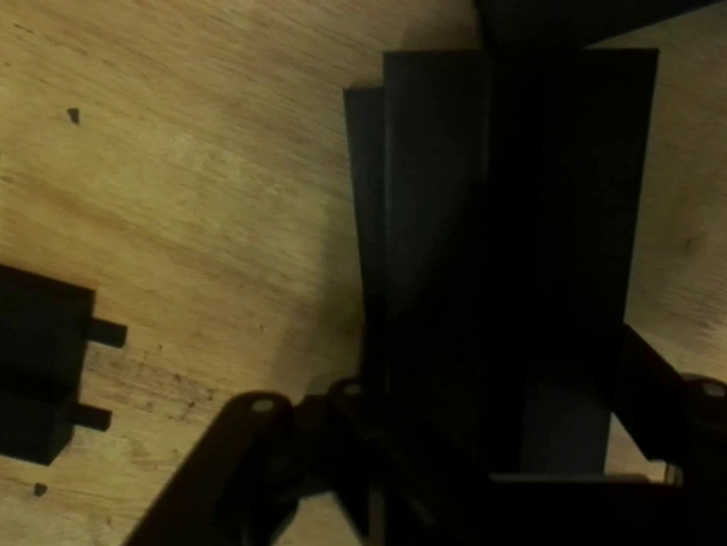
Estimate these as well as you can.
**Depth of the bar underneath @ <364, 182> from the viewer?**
Approximately 0.167 metres.

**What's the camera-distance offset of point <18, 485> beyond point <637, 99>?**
Approximately 0.097 metres.

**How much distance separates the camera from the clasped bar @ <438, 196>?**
Approximately 0.138 metres.

